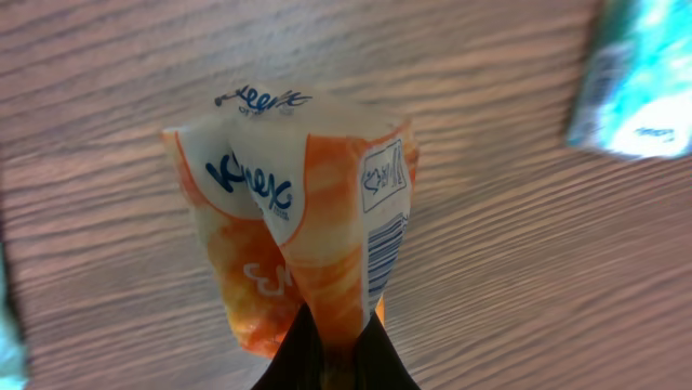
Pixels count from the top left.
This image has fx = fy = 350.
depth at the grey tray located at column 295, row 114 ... grey tray not visible
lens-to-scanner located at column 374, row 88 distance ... no scanner in view
table pixel ... column 98, row 76
the spot at pixel column 160, row 111 or the spot at pixel column 456, row 316 nearer camera ... the spot at pixel column 160, row 111
distance camera to the spot at pixel column 386, row 22 ... 16.5 centimetres
